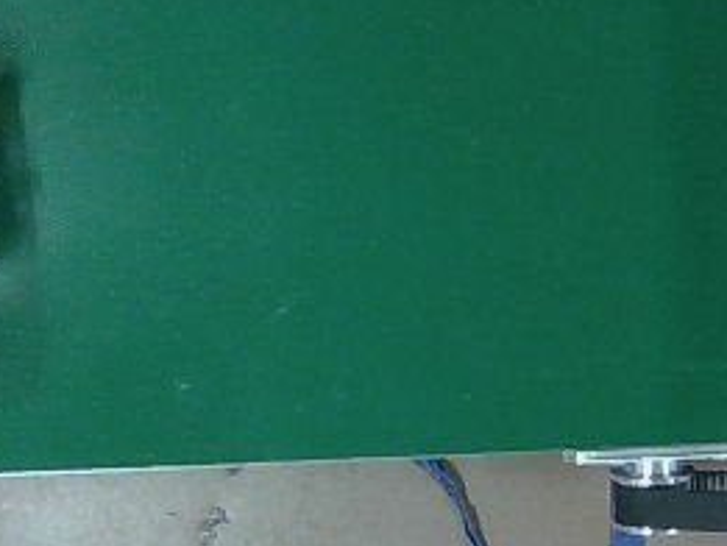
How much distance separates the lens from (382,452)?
0.288 metres

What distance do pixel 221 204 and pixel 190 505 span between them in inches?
4.40

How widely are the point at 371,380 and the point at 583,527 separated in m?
0.103

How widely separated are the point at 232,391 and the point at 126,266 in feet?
0.120

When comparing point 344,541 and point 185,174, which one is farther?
point 344,541

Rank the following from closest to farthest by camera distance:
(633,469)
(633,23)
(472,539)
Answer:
(633,23) < (633,469) < (472,539)

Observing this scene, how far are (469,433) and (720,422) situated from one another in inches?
2.19

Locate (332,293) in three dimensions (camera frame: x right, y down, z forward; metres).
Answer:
(-0.007, 0.005, 0.290)

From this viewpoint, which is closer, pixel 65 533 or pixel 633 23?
pixel 633 23

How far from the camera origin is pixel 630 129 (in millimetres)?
283

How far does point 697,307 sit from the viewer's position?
283mm

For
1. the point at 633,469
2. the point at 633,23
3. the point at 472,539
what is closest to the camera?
the point at 633,23

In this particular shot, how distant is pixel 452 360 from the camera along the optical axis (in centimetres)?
28.7

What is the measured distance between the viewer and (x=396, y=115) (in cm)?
28.7

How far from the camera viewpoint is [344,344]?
0.949 ft

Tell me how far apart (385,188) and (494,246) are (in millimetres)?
27

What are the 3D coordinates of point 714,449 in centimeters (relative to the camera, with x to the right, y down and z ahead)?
(7.8, 3.9, 28.3)

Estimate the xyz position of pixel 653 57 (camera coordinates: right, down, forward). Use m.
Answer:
(0.063, -0.046, 0.282)

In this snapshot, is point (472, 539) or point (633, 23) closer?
point (633, 23)

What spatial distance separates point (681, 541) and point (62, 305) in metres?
0.181

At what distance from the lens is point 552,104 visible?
28.4 cm

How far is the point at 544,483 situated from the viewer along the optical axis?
0.358 meters

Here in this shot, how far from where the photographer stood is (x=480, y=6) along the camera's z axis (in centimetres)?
28.5
